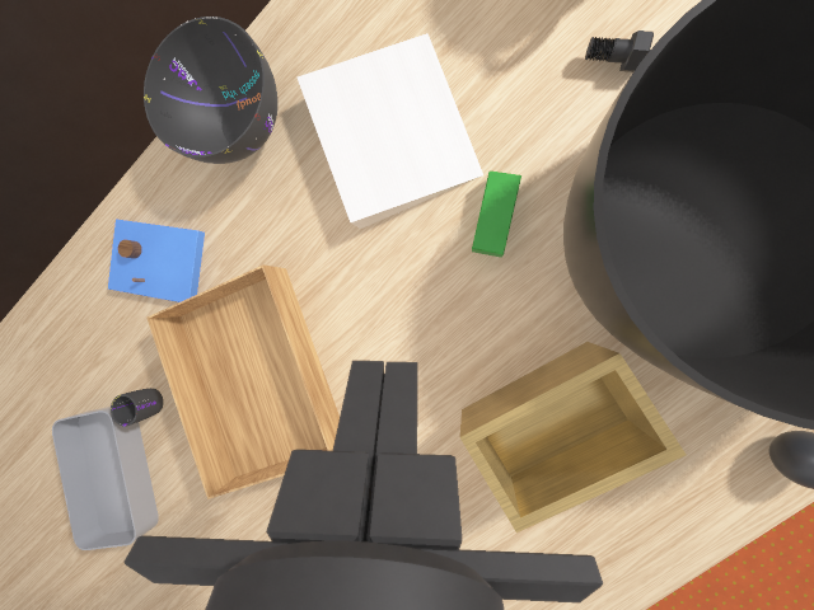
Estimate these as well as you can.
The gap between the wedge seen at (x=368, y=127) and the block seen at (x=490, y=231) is 5 mm.
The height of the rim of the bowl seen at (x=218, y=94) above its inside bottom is 56 mm.
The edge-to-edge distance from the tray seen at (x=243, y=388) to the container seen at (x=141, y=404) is 53 mm.
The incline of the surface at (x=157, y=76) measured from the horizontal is 86°.
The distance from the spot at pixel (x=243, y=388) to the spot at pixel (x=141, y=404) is 104 mm.
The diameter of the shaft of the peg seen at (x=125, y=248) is 19 mm.
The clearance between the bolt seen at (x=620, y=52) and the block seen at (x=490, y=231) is 108 mm.
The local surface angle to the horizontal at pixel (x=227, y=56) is 58°.
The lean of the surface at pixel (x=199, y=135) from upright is 40°.
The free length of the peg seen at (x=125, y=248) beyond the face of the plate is 10 mm.
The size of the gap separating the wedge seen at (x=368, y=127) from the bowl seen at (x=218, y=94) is 20 mm.
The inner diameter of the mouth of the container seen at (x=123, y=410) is 29 mm.
